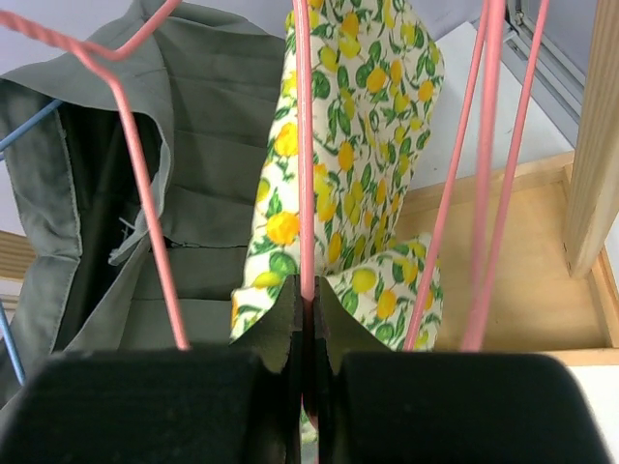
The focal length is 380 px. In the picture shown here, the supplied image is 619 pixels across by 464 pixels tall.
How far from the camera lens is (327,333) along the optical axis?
0.292ft

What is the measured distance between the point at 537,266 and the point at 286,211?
1.325 ft

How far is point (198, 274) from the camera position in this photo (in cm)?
34.0

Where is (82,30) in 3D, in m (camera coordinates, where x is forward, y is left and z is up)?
(0.445, 0.274, 0.245)

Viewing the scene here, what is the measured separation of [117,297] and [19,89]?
0.541 ft

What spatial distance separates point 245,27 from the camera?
0.427m

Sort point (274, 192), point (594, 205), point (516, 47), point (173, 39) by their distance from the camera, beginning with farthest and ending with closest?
point (516, 47) > point (173, 39) > point (594, 205) > point (274, 192)

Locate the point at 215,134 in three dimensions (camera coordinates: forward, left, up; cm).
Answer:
(36.9, 9.6, 9.9)

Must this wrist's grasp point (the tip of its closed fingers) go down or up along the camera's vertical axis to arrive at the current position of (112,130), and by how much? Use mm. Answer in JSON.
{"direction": "up", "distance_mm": 104}

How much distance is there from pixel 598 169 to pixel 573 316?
0.270 metres

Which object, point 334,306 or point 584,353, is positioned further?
point 584,353

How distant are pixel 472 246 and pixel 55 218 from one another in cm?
46.7

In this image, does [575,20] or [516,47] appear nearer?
[575,20]

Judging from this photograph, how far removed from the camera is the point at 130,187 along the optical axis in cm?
29.0

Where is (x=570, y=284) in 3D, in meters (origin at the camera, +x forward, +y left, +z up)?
(0.443, -0.304, -0.057)

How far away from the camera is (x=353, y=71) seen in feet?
0.805

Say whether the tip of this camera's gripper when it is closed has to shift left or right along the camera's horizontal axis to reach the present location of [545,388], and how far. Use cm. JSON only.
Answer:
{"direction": "right", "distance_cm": 2.1}

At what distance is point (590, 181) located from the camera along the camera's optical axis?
0.843ft

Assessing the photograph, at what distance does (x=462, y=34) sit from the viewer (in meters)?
0.609

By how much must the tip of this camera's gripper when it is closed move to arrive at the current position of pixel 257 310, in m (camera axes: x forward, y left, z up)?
(0.034, 0.025, -0.017)

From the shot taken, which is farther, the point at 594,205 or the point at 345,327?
the point at 594,205

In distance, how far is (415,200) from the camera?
531mm

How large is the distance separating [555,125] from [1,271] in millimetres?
687

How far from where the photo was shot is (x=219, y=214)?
0.356 meters

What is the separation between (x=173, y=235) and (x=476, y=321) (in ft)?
1.224

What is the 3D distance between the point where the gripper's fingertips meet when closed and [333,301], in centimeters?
3.6

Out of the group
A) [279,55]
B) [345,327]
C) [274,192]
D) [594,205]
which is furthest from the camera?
[279,55]
